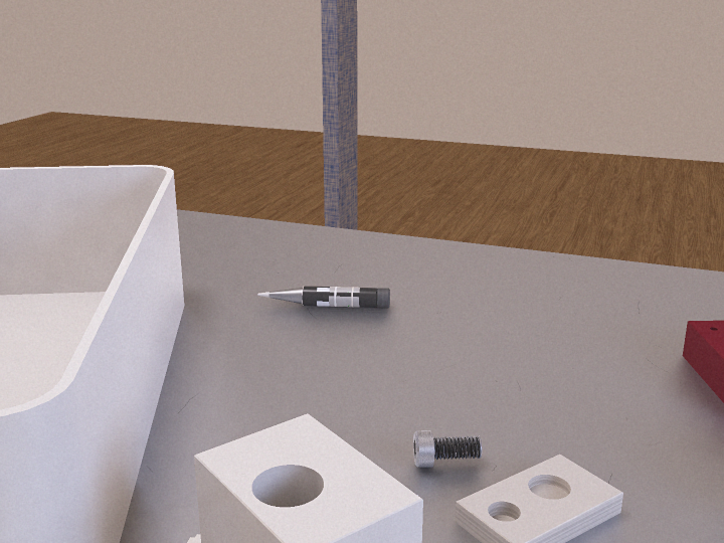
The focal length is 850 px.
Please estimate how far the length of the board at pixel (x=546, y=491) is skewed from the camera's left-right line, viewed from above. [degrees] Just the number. 35
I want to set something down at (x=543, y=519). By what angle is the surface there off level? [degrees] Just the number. 0
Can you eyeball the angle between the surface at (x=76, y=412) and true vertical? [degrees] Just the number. 0
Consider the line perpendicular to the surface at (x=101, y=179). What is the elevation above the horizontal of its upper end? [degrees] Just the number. 0
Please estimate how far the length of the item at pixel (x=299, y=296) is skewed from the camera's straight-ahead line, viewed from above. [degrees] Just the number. 86
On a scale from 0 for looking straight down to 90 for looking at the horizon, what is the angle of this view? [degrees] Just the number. 69
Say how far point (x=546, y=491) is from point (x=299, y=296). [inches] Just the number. 11
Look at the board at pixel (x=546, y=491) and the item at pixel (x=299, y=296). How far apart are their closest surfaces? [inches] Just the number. 9
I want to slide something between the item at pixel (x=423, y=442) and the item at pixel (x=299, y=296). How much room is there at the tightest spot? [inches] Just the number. 8
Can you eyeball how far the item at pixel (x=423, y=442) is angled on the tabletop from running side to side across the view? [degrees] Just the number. 3
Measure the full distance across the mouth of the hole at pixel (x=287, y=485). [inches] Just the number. 1
